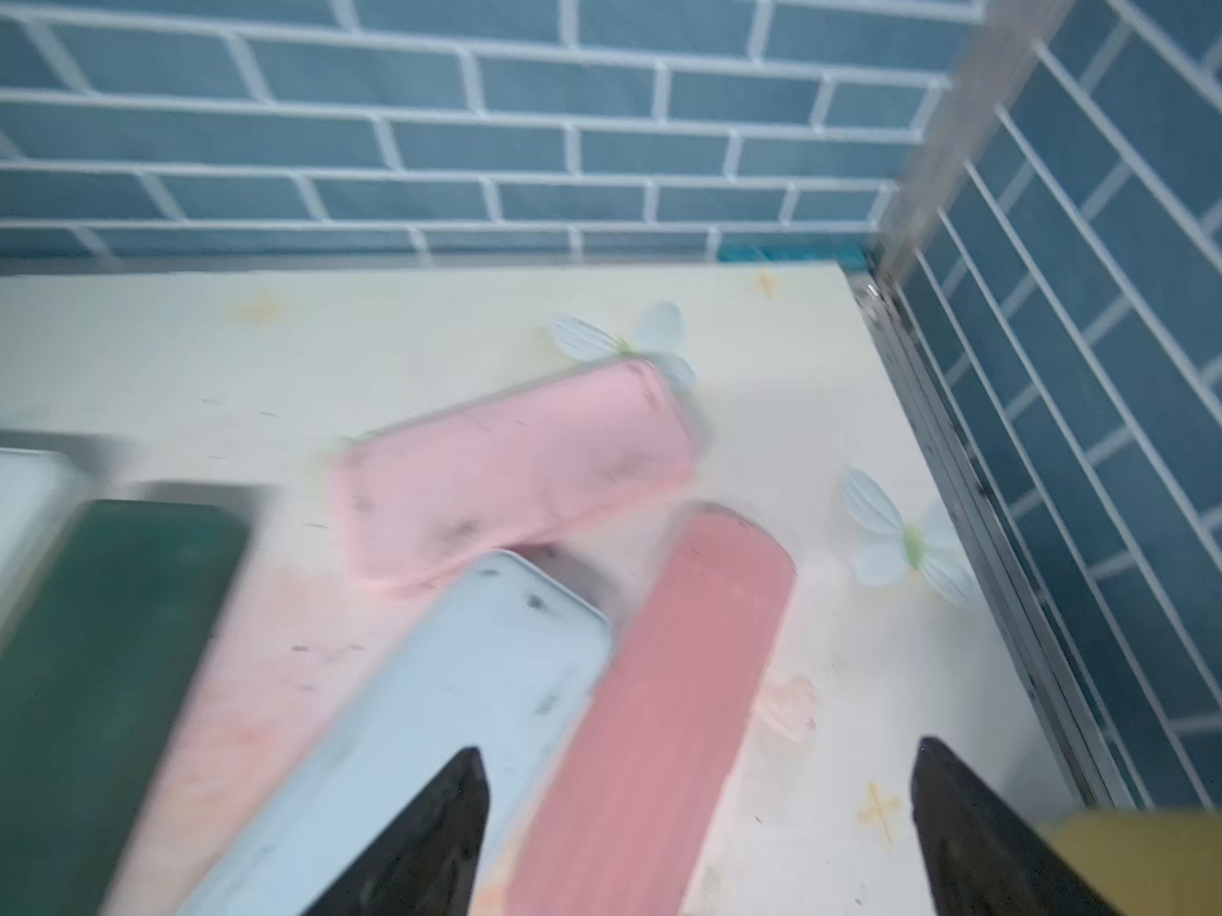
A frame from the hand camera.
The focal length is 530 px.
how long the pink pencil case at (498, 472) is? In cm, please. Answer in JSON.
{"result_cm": 20.8}
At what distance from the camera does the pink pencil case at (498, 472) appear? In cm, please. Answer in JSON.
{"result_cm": 31.1}
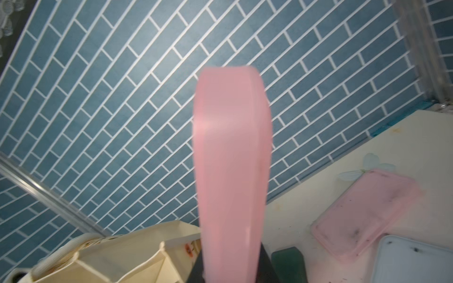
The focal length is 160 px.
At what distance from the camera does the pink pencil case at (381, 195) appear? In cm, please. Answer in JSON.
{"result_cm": 31.7}
